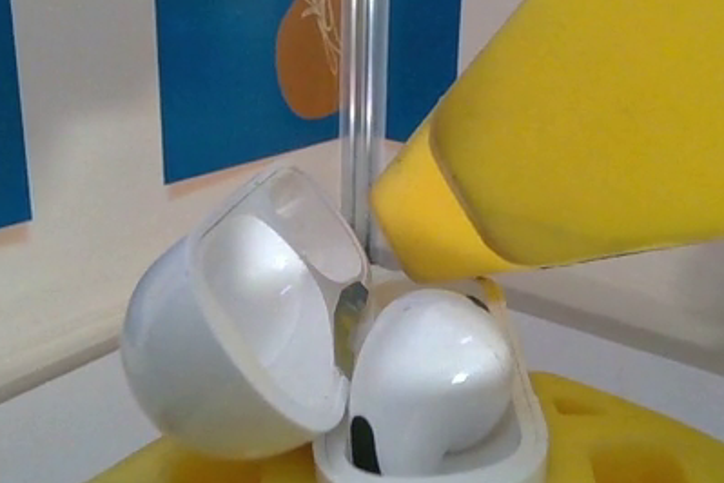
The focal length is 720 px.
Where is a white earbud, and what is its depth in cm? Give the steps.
Position in the image: (432, 367)
Edge pixels: (352, 382), (510, 382)
Size in pixels = 510 - 352 = 158 px
Real size ≈ 1.4 cm
Distance from the camera = focal length · real size / size in pixels = 720 · 1.4 / 158 = 6.4 cm
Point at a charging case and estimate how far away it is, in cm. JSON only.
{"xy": [227, 338], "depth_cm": 5.3}
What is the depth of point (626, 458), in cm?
6.8
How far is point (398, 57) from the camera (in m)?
0.851
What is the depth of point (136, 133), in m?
0.636
